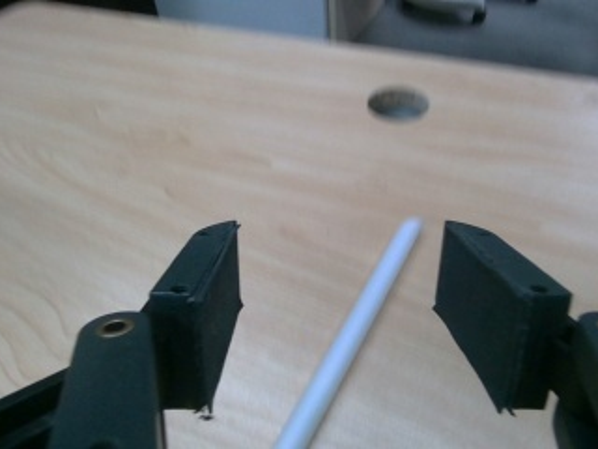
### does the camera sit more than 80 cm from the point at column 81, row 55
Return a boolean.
False

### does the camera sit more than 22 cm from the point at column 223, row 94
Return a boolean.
True

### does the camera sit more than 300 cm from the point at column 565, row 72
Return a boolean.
False

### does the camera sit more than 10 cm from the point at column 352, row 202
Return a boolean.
True

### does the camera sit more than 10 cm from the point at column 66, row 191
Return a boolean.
True

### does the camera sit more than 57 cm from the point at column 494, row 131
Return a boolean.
False

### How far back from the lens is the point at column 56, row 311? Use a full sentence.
The point at column 56, row 311 is at a depth of 22.4 cm.

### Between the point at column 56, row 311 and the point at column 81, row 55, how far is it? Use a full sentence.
From the point at column 81, row 55 to the point at column 56, row 311 it is 32.8 cm.

